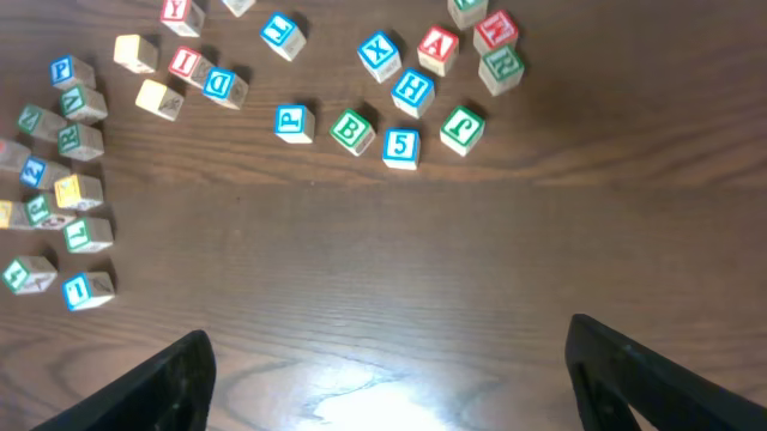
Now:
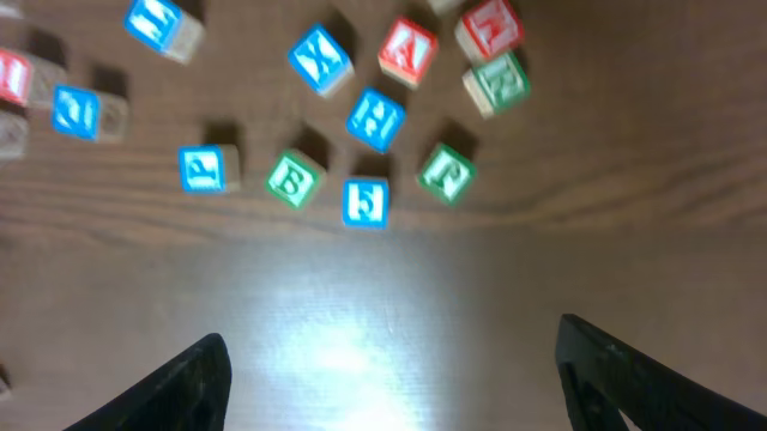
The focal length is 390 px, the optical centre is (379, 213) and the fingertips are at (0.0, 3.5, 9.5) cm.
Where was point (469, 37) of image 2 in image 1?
[480, 38]
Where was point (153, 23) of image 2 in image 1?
[277, 31]
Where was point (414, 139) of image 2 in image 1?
[440, 111]
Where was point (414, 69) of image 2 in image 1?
[441, 56]
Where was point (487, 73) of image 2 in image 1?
[492, 58]
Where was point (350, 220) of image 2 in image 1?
[388, 157]
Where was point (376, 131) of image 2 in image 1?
[412, 95]
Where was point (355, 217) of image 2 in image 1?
[392, 155]
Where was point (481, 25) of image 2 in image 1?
[488, 29]
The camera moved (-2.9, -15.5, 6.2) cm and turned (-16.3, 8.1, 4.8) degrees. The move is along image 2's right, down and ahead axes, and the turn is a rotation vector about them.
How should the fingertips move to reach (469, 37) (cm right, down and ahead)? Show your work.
Match in image 1: (480, 38)
Lens distortion: small
Corrected for the turn = (480, 38) rotated by (16.3, -8.1, -4.8) degrees = (414, -120)
Parallax in y = -120 - 37 = -157 px
Pixels from centre = -120 - 213 = -333 px
Depth = (focal length * move down - pixels from centre * move ahead) / parallax = (390 * (-15.5) - (-333) * 6.2) / (-157) = (-6045 - (-2064.6)) / (-157) = -3980.4 / (-157) = 25.4 cm
Right of the camera = (x - centre x) * depth / focal length = (469 - 379) * 25.4 / 390 = 5.9 cm
Down from the camera = (y - centre y) * depth / focal length = (37 - 213) * 25.4 / 390 = -11.5 cm
Offset = (right, down, depth) - fingertips = (5.9, -11.5, 25.4) - (0.0, 3.5, 9.5) = (5.9, -15.0, 15.9) cm
Between the fingers? no
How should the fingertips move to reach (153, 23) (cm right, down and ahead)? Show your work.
Match in image 1: (277, 31)
Lens distortion: small
Corrected for the turn = (277, 31) rotated by (16.3, -8.1, -4.8) degrees = (161, -132)
Parallax in y = -132 - 23 = -155 px
Pixels from centre = -132 - 213 = -345 px
Depth = (focal length * move down - pixels from centre * move ahead) / parallax = (390 * (-15.5) - (-345) * 6.2) / (-155) = (-6045 - (-2139)) / (-155) = -3906 / (-155) = 25.2 cm
Right of the camera ≈ -14.8 cm
Down from the camera ≈ -12.5 cm
Offset = (right, down, depth) - fingertips = (-14.8, -12.5, 25.2) - (0.0, 3.5, 9.5) = (-14.8, -16.0, 15.7) cm
Between the fingers? no
